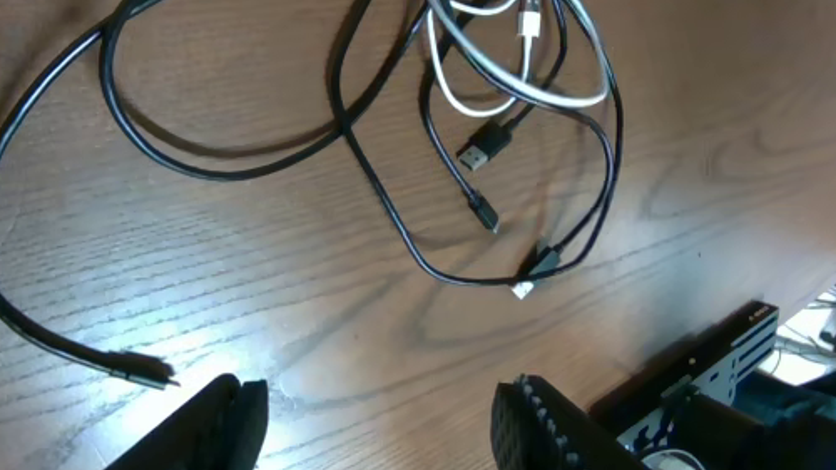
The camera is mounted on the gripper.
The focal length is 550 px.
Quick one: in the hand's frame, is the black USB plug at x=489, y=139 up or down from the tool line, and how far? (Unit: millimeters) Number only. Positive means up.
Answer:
-31
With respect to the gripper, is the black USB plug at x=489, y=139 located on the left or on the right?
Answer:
right
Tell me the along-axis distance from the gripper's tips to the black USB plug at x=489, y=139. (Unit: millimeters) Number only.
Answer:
243
